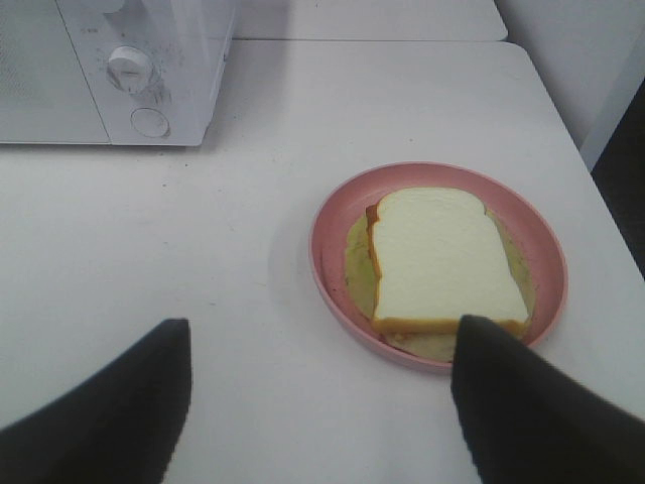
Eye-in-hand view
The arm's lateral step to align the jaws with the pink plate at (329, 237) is 13mm to the right.
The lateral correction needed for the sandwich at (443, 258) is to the right.
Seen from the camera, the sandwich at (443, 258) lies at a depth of 383mm.
